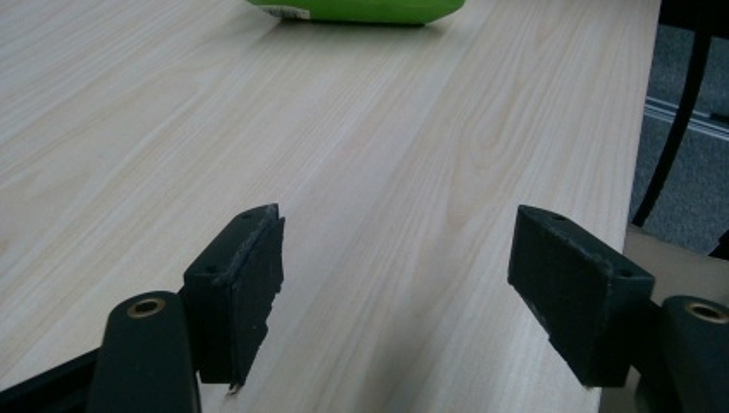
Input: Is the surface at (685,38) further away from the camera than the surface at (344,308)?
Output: Yes.
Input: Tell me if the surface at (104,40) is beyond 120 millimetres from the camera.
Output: Yes.
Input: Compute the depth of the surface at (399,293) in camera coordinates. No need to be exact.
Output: 150 millimetres.
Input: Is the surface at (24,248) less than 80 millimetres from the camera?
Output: No.
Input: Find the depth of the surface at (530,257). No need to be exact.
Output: 93 millimetres.
